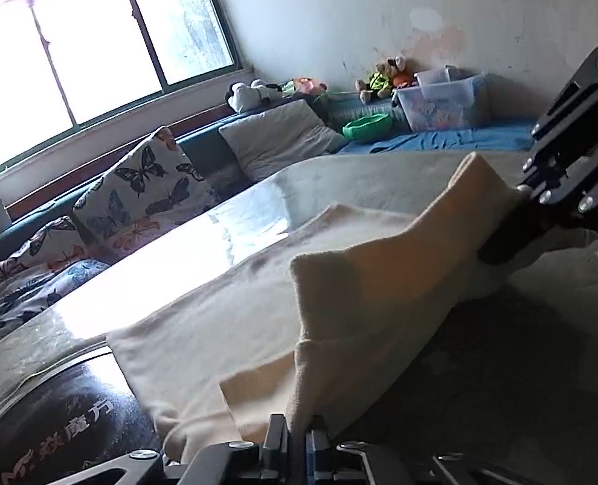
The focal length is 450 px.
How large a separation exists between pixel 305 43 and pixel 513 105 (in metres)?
1.469

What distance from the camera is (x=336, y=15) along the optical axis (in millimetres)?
2584

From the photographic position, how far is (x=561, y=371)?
0.629ft

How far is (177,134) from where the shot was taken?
274.9cm

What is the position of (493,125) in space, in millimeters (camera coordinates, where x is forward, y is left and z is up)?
(1978, -923, 591)

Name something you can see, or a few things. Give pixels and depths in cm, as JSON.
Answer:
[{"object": "grey marble table", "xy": [595, 375], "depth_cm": 18.1}, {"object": "cream cloth garment", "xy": [233, 309], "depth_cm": 36.1}]

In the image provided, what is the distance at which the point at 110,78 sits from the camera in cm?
280.9

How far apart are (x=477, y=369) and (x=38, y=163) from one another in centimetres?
286.1

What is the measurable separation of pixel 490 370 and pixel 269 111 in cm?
243.0

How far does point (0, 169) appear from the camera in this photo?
2371mm

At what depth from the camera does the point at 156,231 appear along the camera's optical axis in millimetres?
1968

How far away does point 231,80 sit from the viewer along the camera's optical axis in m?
3.274

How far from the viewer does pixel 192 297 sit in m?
0.407

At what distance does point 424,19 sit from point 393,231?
2.251m

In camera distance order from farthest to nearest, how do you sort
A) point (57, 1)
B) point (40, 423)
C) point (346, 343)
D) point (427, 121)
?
point (57, 1) → point (427, 121) → point (40, 423) → point (346, 343)

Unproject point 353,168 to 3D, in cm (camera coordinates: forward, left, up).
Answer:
(68.0, -8.2, 11.5)

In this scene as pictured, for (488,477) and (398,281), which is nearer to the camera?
(488,477)

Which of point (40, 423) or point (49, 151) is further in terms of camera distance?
point (49, 151)
